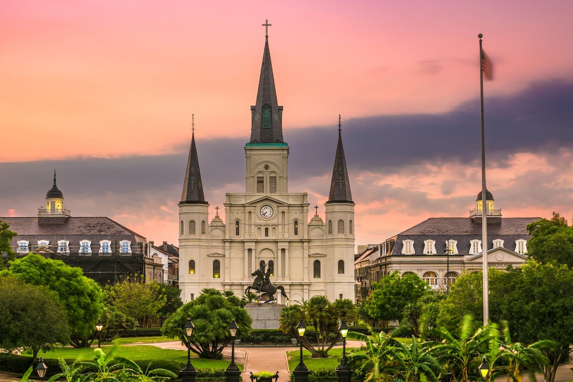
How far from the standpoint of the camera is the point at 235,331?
25.1m

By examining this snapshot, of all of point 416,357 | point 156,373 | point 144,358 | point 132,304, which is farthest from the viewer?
point 132,304

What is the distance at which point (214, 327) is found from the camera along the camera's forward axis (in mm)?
43273

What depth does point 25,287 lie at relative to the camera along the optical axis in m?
33.3

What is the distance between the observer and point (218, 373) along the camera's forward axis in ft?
115

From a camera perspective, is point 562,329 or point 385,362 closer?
point 385,362

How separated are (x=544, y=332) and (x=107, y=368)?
18948 millimetres

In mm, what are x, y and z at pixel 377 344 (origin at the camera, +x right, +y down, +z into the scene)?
(3080, 5183, 24419)

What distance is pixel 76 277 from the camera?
5378cm

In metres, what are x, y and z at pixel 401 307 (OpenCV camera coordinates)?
(11.23, 11.41, 70.93)

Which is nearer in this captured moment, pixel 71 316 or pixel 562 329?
pixel 562 329

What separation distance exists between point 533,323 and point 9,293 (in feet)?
75.8

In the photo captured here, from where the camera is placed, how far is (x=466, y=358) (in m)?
23.4

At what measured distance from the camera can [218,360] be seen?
144 feet

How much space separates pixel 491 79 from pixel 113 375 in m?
18.4

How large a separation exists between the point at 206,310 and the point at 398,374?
22.3m

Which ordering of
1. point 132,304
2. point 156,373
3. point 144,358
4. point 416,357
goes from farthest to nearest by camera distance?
1. point 132,304
2. point 144,358
3. point 156,373
4. point 416,357

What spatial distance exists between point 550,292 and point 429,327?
5.62 m

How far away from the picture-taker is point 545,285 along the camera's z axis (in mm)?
32872

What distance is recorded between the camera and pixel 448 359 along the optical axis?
24.3m

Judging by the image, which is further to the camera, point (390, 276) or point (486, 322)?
point (390, 276)

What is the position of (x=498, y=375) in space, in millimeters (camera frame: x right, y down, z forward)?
(10798, 9465, 37129)

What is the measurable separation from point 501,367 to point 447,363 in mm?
1721
